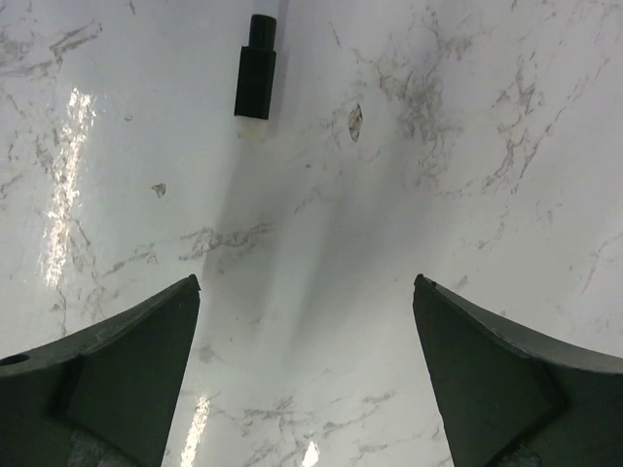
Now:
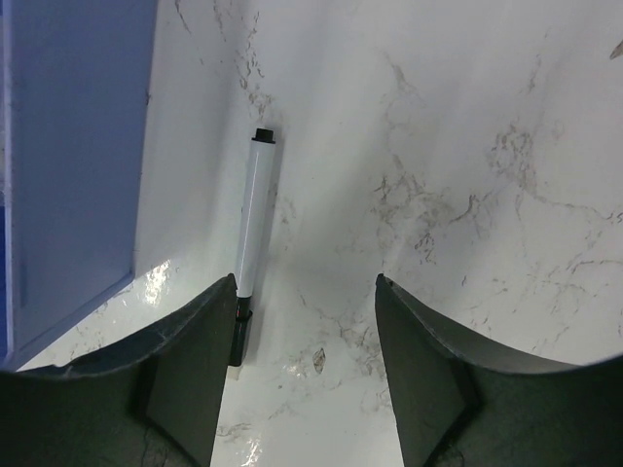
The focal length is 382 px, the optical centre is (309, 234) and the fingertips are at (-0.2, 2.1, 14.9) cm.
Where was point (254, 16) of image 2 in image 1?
out of view
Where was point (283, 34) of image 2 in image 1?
out of view
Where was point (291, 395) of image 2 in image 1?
[322, 175]
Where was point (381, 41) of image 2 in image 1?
out of view
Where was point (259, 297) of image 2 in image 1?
[283, 30]
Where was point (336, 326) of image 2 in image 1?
[375, 73]
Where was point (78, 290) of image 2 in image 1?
out of view
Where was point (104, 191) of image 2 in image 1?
out of view
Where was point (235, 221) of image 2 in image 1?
out of view
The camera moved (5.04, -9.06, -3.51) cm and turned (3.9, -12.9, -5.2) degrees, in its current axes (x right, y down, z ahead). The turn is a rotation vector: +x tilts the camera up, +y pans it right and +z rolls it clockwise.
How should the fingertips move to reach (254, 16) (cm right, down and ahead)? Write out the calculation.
Same point in image 1: out of view, so can't triangulate
Depth by eye ≈ 14.6 cm
Right of the camera = (x − centre x) × depth ÷ focal length = (254 − 309) × 14.6 ÷ 382 = -2.1 cm
Down from the camera = (y − centre y) × depth ÷ focal length = (16 − 234) × 14.6 ÷ 382 = -8.3 cm
Offset = (right, down, depth) − fingertips = (-2.1, -8.3, 14.6) − (-0.2, 2.1, 14.9) = (-1.9, -10.4, -0.3) cm
Between the fingers? no
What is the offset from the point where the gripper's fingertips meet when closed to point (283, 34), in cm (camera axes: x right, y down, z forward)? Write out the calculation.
Same point in image 1: out of view, so can't triangulate
Depth by eye ≈ 14.6 cm
Right of the camera = (x − centre x) × depth ÷ focal length = (283 − 309) × 14.6 ÷ 382 = -1.0 cm
Down from the camera = (y − centre y) × depth ÷ focal length = (34 − 234) × 14.6 ÷ 382 = -7.6 cm
Offset = (right, down, depth) − fingertips = (-1.0, -7.6, 14.6) − (-0.2, 2.1, 14.9) = (-0.8, -9.7, -0.3) cm
Between the fingers? no
